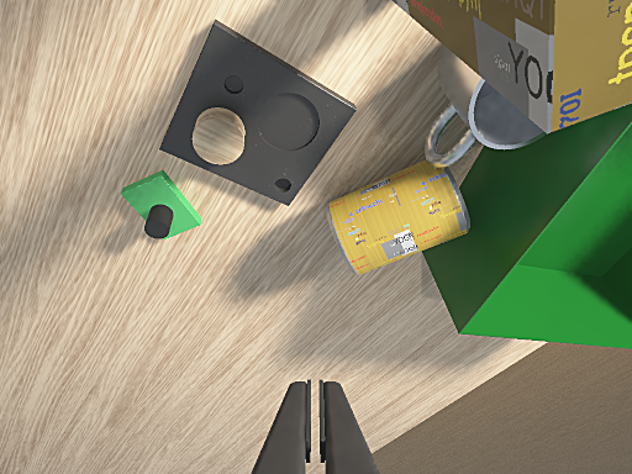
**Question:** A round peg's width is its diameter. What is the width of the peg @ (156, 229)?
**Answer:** 0.02 meters

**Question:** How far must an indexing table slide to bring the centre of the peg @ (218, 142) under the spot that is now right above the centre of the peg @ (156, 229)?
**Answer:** 0.10 meters

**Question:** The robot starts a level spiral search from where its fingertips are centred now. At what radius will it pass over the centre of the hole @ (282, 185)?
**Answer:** 0.07 meters

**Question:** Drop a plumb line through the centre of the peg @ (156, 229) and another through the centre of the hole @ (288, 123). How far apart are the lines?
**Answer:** 0.15 meters

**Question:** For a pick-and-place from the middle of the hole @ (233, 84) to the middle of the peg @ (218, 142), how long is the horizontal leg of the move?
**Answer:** 0.04 meters

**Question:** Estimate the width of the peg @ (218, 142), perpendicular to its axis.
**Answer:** 0.04 meters

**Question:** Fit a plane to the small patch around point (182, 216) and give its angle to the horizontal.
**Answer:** 0 deg

